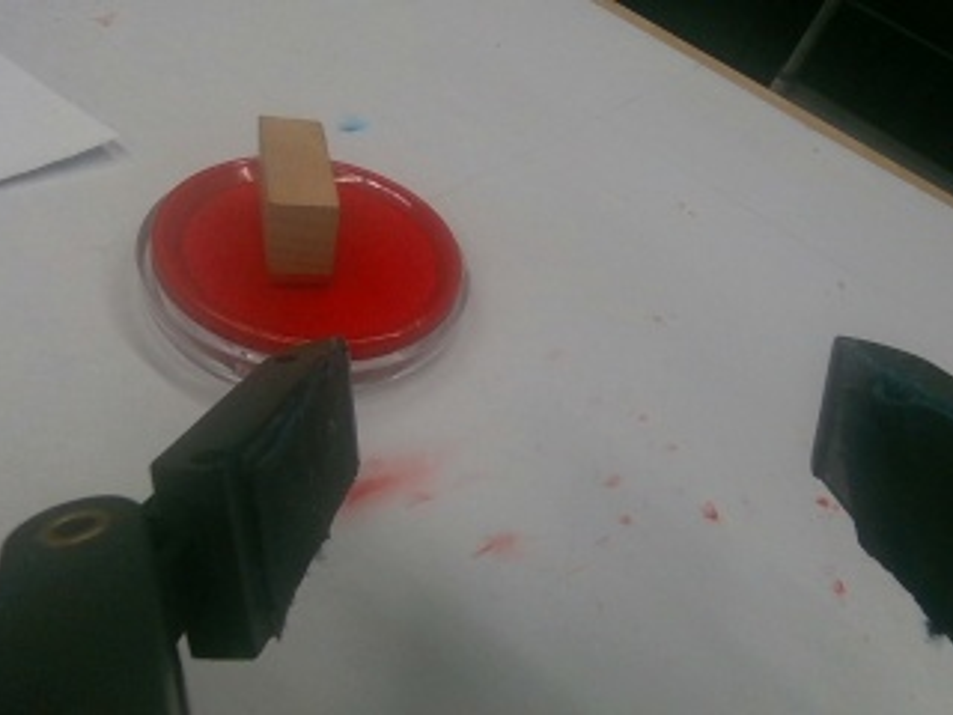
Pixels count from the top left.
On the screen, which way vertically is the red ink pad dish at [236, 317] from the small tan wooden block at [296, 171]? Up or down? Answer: down
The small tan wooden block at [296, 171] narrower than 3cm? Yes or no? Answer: yes
